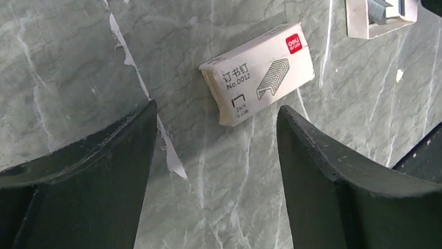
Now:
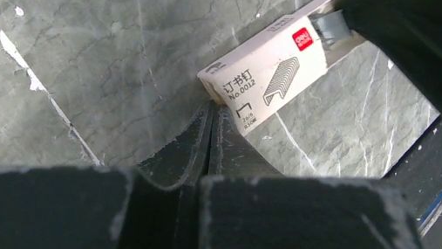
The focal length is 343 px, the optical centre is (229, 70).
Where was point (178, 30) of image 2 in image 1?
[238, 28]
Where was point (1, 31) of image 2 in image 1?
[111, 13]
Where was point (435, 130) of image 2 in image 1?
[429, 141]
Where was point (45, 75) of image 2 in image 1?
[137, 53]
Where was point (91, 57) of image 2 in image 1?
[171, 42]
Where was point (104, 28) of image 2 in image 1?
[184, 20]
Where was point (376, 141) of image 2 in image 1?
[379, 144]
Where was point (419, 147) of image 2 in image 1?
[414, 154]
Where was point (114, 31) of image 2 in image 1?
[191, 24]
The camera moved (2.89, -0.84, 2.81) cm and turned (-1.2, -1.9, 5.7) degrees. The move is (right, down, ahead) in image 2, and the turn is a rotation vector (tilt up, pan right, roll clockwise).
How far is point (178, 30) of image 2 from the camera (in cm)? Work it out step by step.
Match in image 1: (238, 28)
Lens distortion: small
With the camera's turn undone = (238, 28) rotated by (1.2, 1.9, -5.7) degrees = (245, 19)
Disparity in x = 245 - 178 = 67 px
Pixels from centre = 245 - 229 = 16 px
Depth = (focal length * move right - pixels from centre * move ahead) / disparity = (343 * 2.89 - 16 * 2.81) / 67 = (991.27 - 44.96) / 67 = 946.31 / 67 = 14.1 cm
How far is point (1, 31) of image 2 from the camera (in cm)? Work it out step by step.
Match in image 1: (111, 13)
Lens distortion: small
With the camera's turn undone = (111, 13) rotated by (1.2, 1.9, -5.7) degrees = (118, 18)
Disparity in x = 118 - 1 = 117 px
Pixels from centre = 118 - 229 = -111 px
Depth = (focal length * move right - pixels from centre * move ahead) / disparity = (343 * 2.89 - (-111) * 2.81) / 117 = (991.27 - (-311.91)) / 117 = 1303.18 / 117 = 11.1 cm
